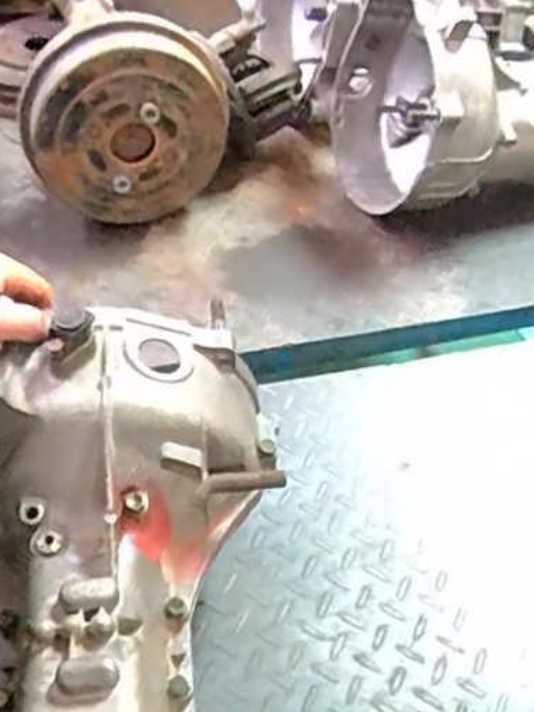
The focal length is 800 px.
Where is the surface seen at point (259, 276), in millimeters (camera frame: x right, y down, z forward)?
(-11, -106, 1090)

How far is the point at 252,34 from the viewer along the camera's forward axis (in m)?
1.214

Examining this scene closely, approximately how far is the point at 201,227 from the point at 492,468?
538mm

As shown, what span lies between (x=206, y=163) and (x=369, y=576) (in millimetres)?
590

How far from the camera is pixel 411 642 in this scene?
2.317ft

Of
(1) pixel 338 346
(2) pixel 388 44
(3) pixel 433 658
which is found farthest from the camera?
(2) pixel 388 44

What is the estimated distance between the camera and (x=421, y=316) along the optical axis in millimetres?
1032

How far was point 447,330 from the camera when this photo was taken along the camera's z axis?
1.023m

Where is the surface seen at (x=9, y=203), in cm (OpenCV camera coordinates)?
(-38.1, -22.3, 117.7)

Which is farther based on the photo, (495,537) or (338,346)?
(338,346)

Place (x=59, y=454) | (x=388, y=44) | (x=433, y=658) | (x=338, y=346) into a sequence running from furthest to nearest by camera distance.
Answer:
(x=388, y=44) > (x=338, y=346) > (x=433, y=658) > (x=59, y=454)

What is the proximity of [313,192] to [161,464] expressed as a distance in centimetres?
76.1

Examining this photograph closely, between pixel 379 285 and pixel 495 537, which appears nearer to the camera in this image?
pixel 495 537

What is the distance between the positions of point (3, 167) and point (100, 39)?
1.064 ft

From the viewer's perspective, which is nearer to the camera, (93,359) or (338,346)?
(93,359)

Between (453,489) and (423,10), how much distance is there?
59.6 centimetres

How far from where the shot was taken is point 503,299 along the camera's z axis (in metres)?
1.032

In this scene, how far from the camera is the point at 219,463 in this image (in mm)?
584

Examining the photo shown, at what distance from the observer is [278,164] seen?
1279mm

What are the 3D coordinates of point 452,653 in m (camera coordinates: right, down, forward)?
(0.161, 0.261, 0.700)

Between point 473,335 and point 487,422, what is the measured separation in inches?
7.14

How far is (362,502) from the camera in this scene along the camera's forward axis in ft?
2.659

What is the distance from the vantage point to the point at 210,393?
0.586 m
